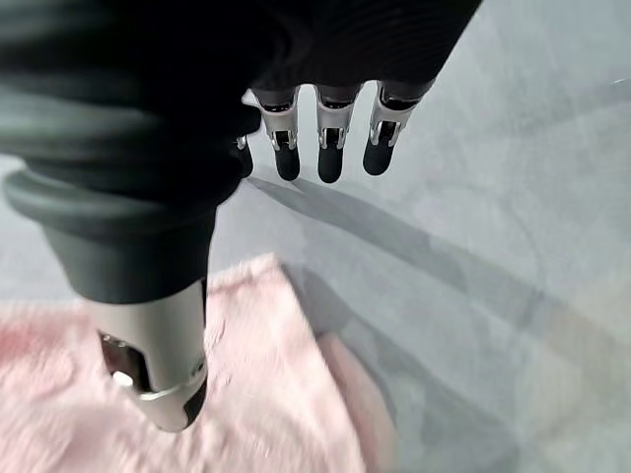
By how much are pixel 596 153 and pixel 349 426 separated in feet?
1.271

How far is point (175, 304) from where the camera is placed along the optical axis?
2.81 inches

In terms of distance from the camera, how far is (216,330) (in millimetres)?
184

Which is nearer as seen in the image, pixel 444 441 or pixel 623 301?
pixel 444 441

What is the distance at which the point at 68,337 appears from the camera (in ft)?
0.513

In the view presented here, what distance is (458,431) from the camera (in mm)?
274

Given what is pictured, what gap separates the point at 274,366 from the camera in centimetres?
20.0

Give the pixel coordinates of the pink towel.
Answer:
[267, 395]

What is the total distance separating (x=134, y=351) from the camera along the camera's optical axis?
7.2 centimetres

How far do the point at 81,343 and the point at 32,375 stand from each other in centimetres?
2.6

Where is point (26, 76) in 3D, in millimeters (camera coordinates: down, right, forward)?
(-26, -41, 45)

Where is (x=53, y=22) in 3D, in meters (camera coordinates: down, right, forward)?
(-0.031, -0.033, 0.040)

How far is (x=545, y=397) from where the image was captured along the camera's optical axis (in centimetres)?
32.2

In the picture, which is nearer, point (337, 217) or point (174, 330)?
point (174, 330)

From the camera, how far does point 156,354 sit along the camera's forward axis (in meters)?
0.074

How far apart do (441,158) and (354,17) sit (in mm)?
211

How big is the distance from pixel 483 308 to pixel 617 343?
259 millimetres

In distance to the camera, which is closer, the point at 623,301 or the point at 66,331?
the point at 66,331
